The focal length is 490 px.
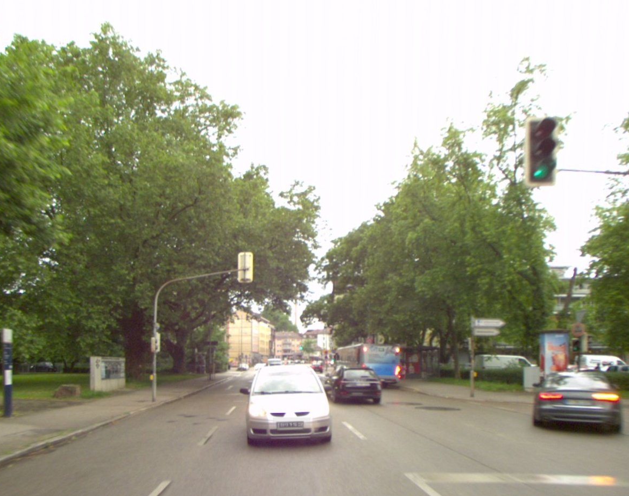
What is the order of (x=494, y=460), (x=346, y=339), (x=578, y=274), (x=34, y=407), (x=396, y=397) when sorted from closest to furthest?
(x=494, y=460) < (x=34, y=407) < (x=396, y=397) < (x=578, y=274) < (x=346, y=339)

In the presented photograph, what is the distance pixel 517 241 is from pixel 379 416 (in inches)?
659

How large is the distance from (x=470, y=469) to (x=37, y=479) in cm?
692

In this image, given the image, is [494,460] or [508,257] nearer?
[494,460]

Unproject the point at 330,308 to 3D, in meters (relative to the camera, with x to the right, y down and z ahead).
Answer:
(1.62, 6.98, 55.32)

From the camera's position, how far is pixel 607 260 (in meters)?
29.1

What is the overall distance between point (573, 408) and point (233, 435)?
788 cm

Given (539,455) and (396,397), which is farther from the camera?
(396,397)

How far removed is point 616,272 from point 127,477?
27620 mm

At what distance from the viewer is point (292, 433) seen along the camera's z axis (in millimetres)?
8390

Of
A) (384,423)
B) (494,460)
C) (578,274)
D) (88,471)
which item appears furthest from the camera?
(578,274)

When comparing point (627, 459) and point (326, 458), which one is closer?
point (326, 458)

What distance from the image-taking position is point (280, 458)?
8.23 metres

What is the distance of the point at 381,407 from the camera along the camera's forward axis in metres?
17.5

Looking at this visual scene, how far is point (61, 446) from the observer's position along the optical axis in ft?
31.7

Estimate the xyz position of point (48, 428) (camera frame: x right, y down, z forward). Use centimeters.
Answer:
(-708, 466, 1167)

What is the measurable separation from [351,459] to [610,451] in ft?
18.4

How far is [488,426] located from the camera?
1278cm

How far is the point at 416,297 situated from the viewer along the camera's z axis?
3589cm

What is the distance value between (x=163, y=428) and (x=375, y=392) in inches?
300

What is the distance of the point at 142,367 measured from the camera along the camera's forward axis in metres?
33.1

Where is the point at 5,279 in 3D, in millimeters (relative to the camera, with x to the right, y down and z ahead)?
(-16213, 1574, 24640)

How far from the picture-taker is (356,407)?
1742cm
